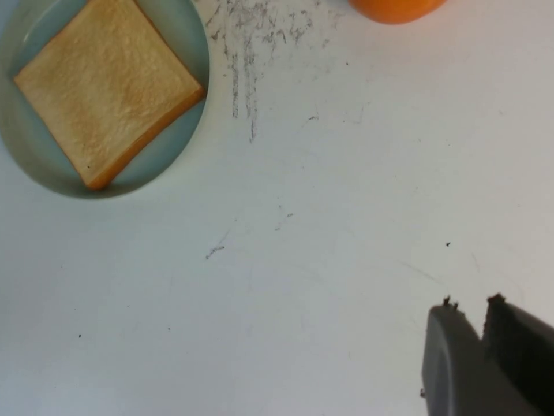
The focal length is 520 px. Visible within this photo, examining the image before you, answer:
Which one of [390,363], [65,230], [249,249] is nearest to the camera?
[390,363]

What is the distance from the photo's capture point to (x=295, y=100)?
1.254 ft

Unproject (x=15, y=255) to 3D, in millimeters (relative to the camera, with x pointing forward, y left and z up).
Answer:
(429, 216, -39)

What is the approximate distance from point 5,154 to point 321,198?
0.887ft

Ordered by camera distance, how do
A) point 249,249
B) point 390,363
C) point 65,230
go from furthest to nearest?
point 65,230, point 249,249, point 390,363

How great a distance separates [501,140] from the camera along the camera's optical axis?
34.8 centimetres

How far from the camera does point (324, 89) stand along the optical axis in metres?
0.38

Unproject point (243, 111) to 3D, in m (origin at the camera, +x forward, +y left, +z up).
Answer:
(0.391, 0.025, 0.072)

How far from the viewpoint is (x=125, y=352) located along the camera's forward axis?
1.318 feet

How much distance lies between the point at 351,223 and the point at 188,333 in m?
0.15

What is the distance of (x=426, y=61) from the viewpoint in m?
0.36

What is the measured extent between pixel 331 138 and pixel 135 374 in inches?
9.13

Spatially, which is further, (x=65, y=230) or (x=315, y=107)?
(x=65, y=230)

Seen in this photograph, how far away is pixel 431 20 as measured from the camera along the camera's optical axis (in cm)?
36.2

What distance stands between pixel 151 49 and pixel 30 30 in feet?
0.42

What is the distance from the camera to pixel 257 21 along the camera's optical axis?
39.3 cm

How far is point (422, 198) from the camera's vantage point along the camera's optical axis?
0.36 m

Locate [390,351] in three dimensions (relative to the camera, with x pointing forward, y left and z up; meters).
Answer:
(0.357, -0.077, -0.098)

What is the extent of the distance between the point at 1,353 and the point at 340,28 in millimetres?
372

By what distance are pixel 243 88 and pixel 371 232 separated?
0.14 m

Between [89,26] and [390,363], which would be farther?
[89,26]

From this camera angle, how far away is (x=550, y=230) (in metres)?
0.34

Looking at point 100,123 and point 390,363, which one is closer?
point 390,363
